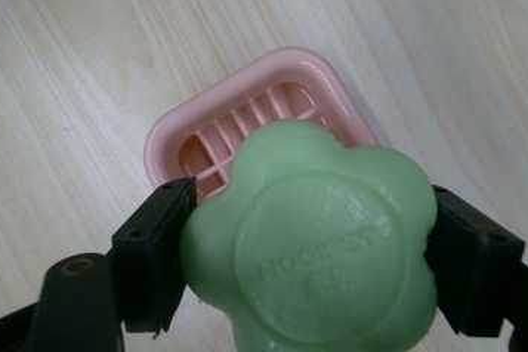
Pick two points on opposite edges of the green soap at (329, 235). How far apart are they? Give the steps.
Actual size ≈ 5.7 cm
Edges: (182, 235), (426, 235)
Size in pixels = 426 - 182 = 244 px
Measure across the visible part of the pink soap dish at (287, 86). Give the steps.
Actual size ≈ 8.2 cm
Edges: (146, 156), (345, 90)
Size in pixels = sqrt((345 - 146)^2 + (156 - 90)^2) = 210 px
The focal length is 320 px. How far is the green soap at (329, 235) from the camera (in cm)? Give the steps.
Depth = focal length * actual size / size in pixels = 320 * 5.7 / 244 = 7.5 cm
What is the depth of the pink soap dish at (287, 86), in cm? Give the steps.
Depth = focal length * actual size / size in pixels = 320 * 8.2 / 210 = 12.5 cm
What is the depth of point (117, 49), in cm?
16.2
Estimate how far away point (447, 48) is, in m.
0.150
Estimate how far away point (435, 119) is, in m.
0.151
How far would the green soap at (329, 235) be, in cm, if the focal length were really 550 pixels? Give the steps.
Depth = focal length * actual size / size in pixels = 550 * 5.7 / 244 = 12.8 cm
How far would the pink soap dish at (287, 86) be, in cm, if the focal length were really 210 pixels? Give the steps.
Depth = focal length * actual size / size in pixels = 210 * 8.2 / 210 = 8.2 cm
